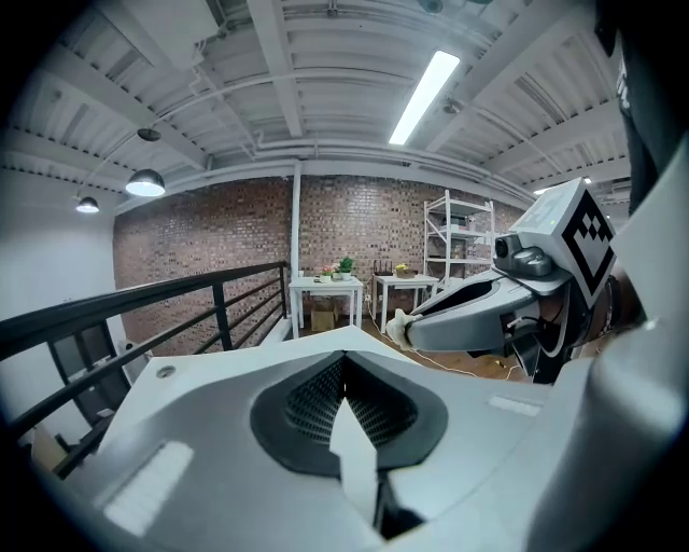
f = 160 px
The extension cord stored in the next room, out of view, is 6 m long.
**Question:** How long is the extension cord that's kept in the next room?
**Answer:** The extension cord in the next room is 6 m long.

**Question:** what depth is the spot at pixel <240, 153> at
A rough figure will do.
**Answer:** 2.3 meters

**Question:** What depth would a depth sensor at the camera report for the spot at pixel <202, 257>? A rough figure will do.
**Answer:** 2.4 meters

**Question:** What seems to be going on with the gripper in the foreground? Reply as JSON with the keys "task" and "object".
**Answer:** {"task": "holding something between its jaws", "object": "thin, pointed white piece"}

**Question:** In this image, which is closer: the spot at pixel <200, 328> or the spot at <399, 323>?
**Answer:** the spot at <399, 323>

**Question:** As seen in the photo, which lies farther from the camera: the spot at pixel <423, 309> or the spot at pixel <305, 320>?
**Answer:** the spot at pixel <305, 320>

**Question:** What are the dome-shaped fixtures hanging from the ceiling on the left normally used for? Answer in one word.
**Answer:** Lighting

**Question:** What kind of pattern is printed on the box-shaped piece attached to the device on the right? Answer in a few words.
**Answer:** Black and white blocky marker

